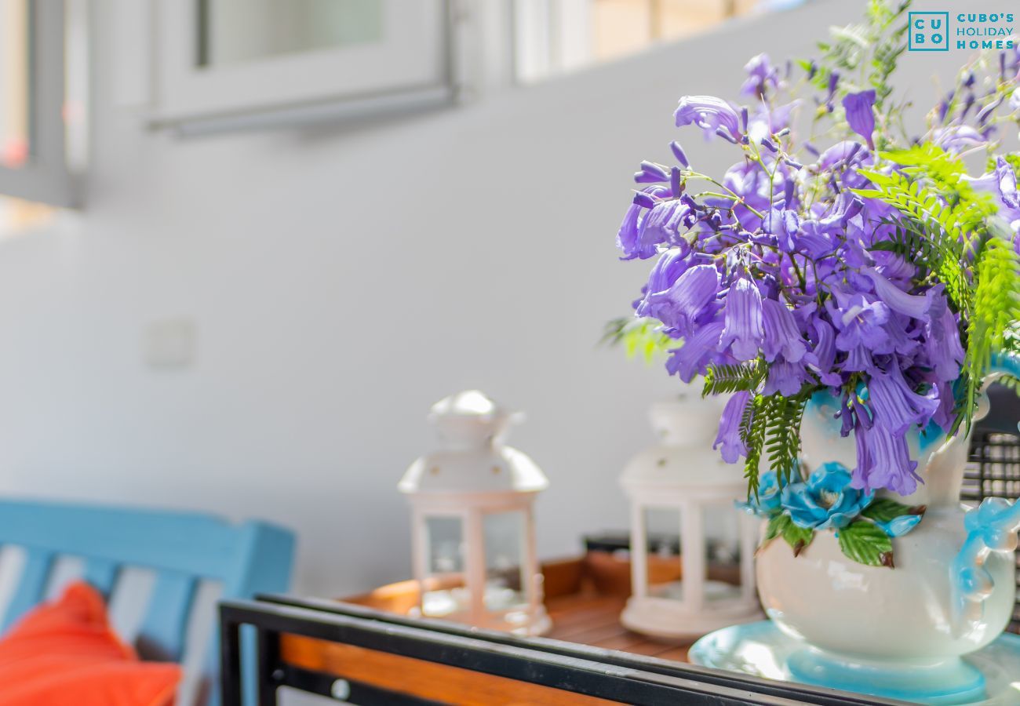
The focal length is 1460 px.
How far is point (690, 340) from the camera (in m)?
0.998
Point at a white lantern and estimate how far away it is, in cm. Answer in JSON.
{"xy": [476, 520], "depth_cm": 130.7}
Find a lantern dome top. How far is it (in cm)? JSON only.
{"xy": [472, 451], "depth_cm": 133.5}
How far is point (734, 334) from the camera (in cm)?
95.9
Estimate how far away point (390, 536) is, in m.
1.844
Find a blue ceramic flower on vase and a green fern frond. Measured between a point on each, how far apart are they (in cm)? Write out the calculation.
Blue ceramic flower on vase: at (825, 499), depth ≈ 104.1 cm
Green fern frond: at (754, 438), depth ≈ 100.7 cm
Difference in the image plane ≈ 7.2 cm
Depth difference = 104.1 − 100.7 = 3.4 cm
Distance = √(difference in the image plane² + depth difference²) = √(7.2² + 3.4²) = 8.0 cm
